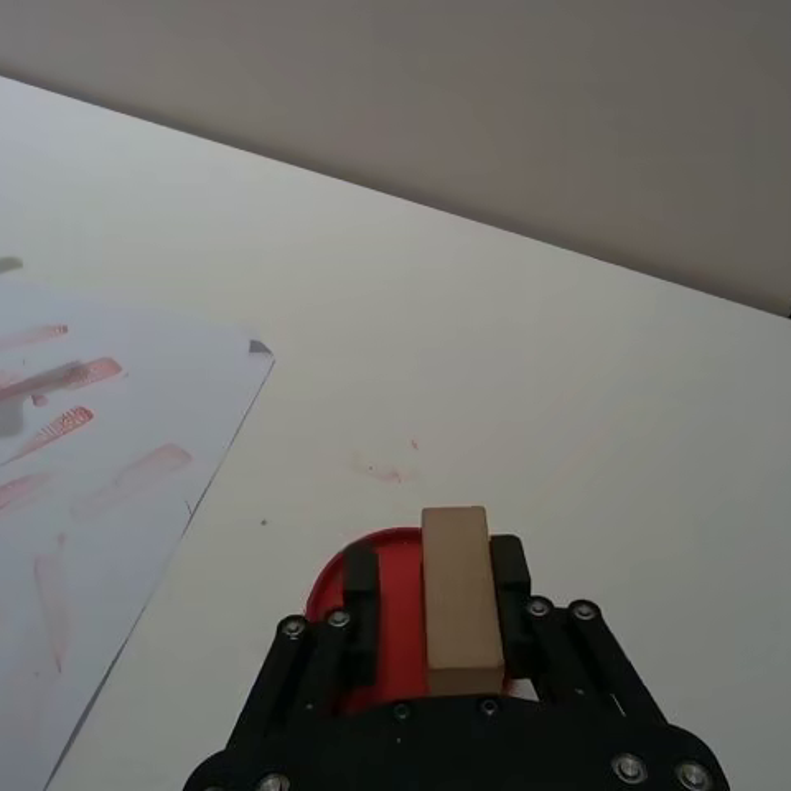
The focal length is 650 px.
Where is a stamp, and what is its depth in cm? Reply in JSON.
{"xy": [457, 595], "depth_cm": 15.3}
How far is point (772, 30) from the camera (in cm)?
28.8
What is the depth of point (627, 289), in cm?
34.2
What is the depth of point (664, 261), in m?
0.36
